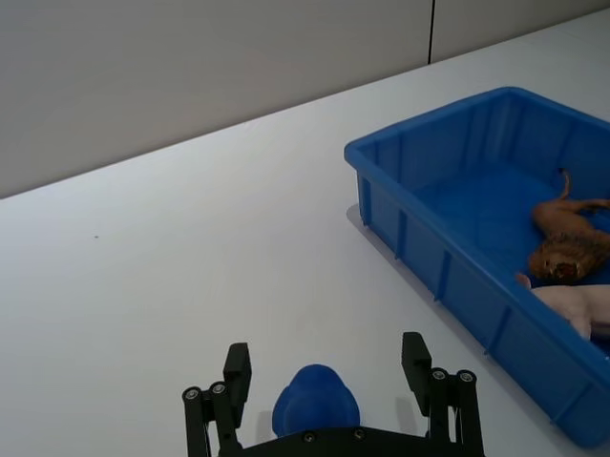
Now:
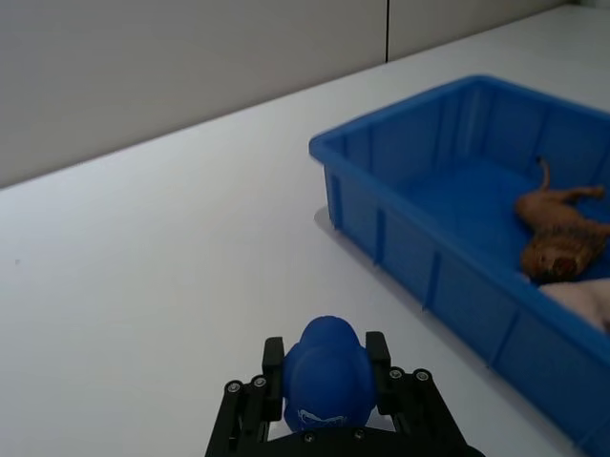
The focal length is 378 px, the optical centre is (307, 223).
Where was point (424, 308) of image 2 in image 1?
[436, 299]
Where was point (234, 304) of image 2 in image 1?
[272, 285]
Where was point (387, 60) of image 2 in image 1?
[429, 62]
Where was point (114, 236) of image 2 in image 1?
[174, 220]
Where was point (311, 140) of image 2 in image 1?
[346, 146]
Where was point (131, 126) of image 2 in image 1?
[189, 122]
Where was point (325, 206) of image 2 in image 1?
[356, 204]
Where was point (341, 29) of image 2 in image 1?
[385, 32]
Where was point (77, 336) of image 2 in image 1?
[145, 301]
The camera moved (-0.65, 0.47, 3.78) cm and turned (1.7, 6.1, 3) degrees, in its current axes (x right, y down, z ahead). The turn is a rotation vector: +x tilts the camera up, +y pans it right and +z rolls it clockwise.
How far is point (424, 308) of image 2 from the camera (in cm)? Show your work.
Same point in image 1: (436, 299)
Lens distortion: small
With the camera's turn undone = (436, 299) rotated by (-1.7, -6.1, -3) degrees = (397, 303)
Parallax in x = 397 − 424 = -27 px
Pixels from centre = 397 − 307 = 90 px
Depth = (focal length × move right − pixels from centre × move ahead) ÷ parallax = (378 × (-0.65) − 90 × 3.78) ÷ (-27) = (-245.7 − 340.2) ÷ (-27) = -585.9 ÷ (-27) = 21.7 cm
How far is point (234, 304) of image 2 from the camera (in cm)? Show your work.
Same point in image 1: (272, 285)
Lens distortion: small
With the camera's turn undone = (272, 285) rotated by (-1.7, -6.1, -3) degrees = (234, 300)
Parallax in y = 300 − 304 = -4 px, too small to triangulate
Depth by eye ≈ 24.3 cm
